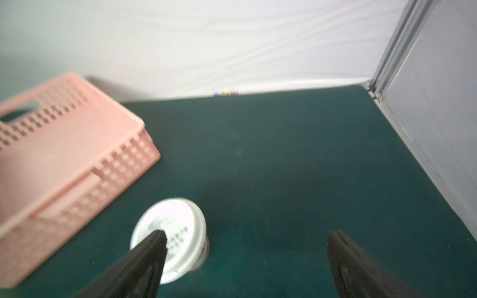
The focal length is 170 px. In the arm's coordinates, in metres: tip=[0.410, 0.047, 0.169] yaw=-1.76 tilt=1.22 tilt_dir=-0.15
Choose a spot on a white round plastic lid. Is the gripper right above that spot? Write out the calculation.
White round plastic lid: at (174, 215)
Going straight down, the gripper lands at: (256, 280)
Gap right in the image ≈ -0.084 m
Gap up in the image ≈ 0.045 m
Image right, in the arm's axes = (cos(yaw), sin(yaw)) = (cos(-1.76), sin(-1.76)) = (-0.188, -0.982)
Image up, in the arm's axes = (-sin(yaw), cos(yaw)) = (0.982, -0.188)
Move = gap right * image right + gap up * image up = -0.084 * (-0.188, -0.982) + 0.045 * (0.982, -0.188) = (0.060, 0.074) m
Target = tip + move = (0.410, 0.047) + (0.060, 0.074) = (0.470, 0.121) m
Distance to move = sqrt(0.060^2 + 0.074^2) = 0.095 m
Lined up (within 0.02 m)? 0.095 >= 0.02, so no
